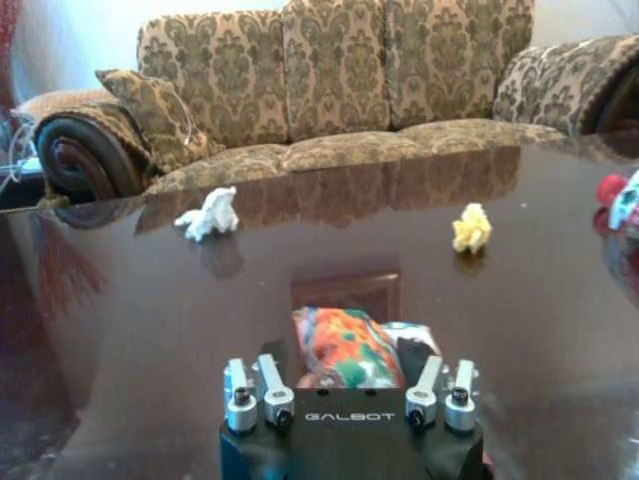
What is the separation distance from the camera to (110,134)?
1159mm

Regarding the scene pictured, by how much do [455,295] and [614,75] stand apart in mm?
1271

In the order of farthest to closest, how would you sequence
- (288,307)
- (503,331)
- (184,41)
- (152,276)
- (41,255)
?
(184,41), (41,255), (152,276), (288,307), (503,331)

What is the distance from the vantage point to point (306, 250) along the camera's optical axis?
414mm

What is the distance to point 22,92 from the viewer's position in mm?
1926

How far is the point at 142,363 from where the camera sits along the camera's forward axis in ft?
0.877

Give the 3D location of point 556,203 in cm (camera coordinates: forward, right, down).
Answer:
(47.2, 34.2, -4.7)

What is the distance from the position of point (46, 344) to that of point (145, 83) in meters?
1.253

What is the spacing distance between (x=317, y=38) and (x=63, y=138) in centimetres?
114.4

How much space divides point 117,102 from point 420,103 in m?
1.383

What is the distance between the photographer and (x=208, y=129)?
65.38 inches

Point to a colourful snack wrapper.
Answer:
(345, 345)

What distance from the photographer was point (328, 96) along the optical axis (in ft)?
5.480

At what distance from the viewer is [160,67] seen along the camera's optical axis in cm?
163.3

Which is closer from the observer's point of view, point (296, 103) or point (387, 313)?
point (387, 313)

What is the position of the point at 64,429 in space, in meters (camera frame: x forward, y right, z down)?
(0.220, -0.176, 0.094)

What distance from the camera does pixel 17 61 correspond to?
1871mm

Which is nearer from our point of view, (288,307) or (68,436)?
(68,436)
